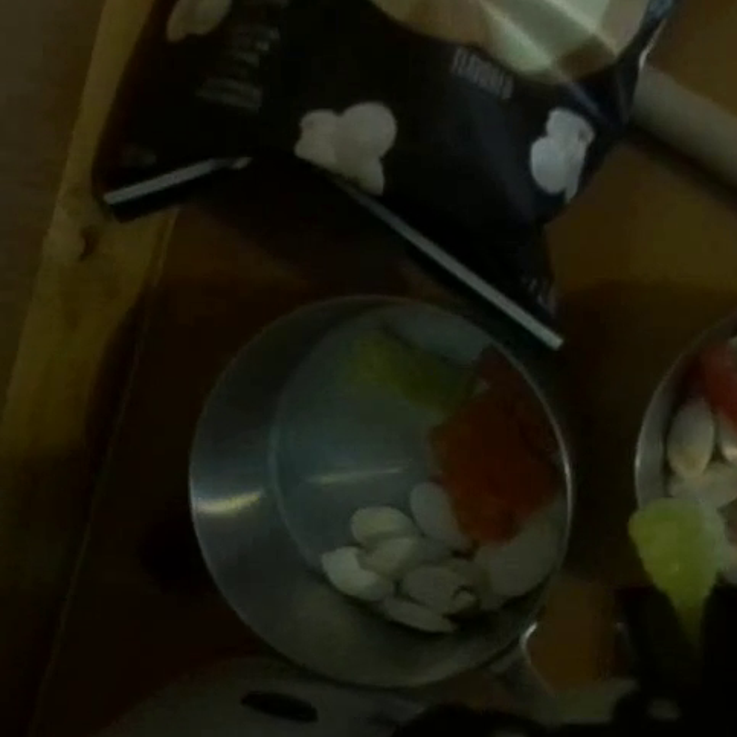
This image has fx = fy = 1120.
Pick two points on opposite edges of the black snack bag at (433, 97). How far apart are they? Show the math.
Physical span ≈ 10.5 cm
Edges: (158, 15), (609, 150)
Span in pixels = √((609 − 158)² + (150 − 15)²) = 471 px
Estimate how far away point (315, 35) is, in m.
0.21
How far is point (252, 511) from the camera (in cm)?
26.2
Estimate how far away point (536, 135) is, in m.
0.21
